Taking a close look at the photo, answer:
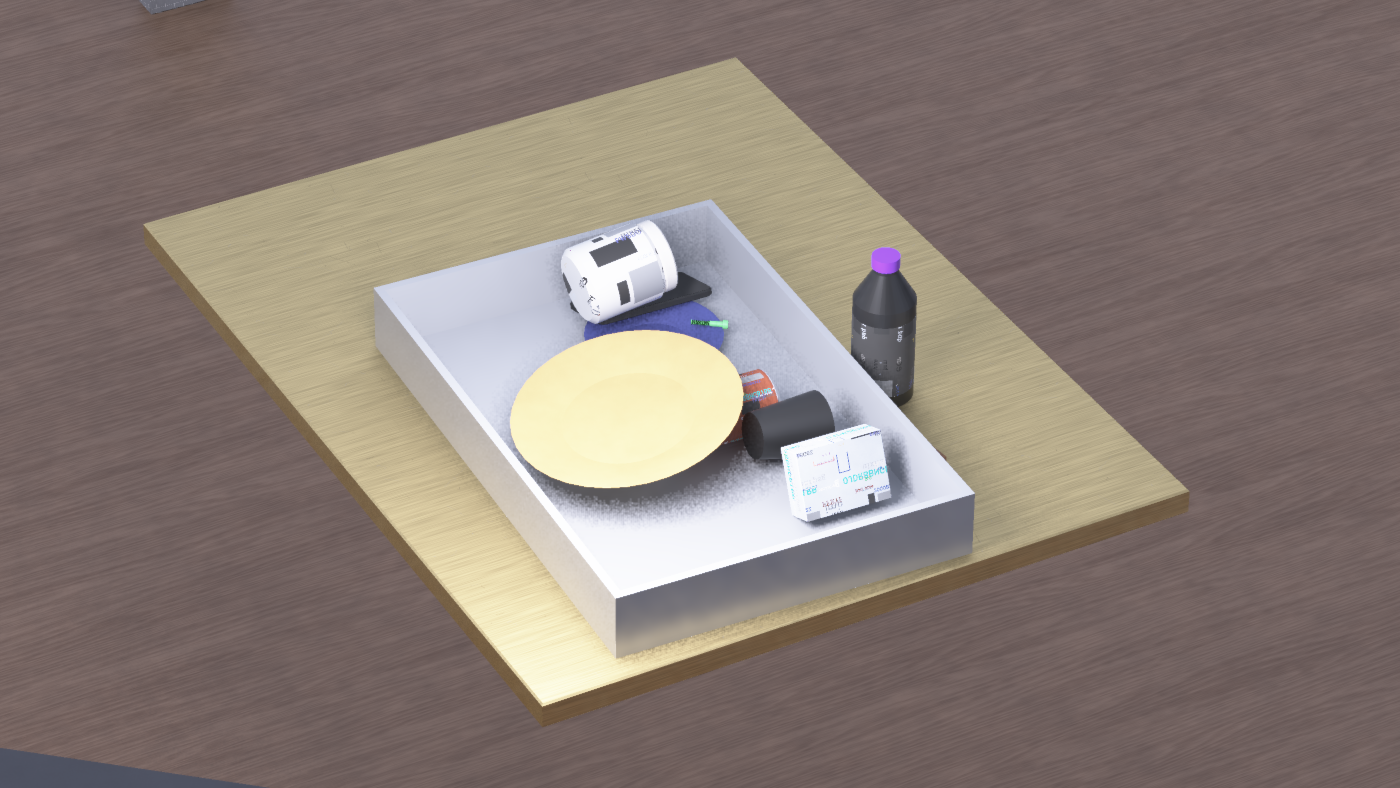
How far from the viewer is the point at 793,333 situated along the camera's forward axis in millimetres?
5486

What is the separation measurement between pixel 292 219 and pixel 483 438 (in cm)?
55.4

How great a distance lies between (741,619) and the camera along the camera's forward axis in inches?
202.13

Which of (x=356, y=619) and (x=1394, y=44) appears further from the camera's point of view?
(x=1394, y=44)

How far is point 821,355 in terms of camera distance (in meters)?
5.432

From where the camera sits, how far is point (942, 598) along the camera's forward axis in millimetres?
6538

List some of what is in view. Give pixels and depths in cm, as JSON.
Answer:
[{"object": "plate", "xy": [626, 408], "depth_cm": 532.0}, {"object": "jar", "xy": [619, 271], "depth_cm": 543.4}]

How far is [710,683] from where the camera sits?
6.393 meters

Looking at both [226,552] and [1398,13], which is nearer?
[226,552]

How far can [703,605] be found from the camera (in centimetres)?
510.0

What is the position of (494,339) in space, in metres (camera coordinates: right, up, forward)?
(-0.220, 0.058, 5.530)

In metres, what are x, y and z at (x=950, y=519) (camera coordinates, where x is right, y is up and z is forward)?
(0.252, -0.126, 5.191)

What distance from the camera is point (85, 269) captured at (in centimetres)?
713.3

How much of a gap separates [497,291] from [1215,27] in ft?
7.843

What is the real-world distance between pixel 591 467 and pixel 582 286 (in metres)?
0.268

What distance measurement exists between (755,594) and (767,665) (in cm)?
130.7

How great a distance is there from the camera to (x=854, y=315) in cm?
539.2

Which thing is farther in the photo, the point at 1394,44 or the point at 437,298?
the point at 1394,44
